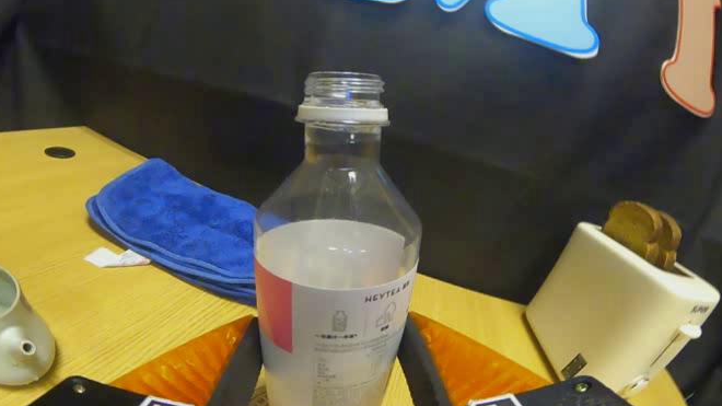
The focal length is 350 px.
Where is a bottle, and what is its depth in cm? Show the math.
Position in the image: (338, 231)
Endpoints: (255, 259), (417, 259)
Size in the image = 417 - 255 = 162 px
Actual size ≈ 4.8 cm
Depth = focal length * actual size / size in the image = 350 * 4.8 / 162 = 10.4 cm
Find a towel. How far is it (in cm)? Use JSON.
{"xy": [182, 223], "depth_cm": 32.7}
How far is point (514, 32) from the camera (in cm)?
34.3
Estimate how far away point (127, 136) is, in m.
0.558
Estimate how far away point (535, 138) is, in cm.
35.3
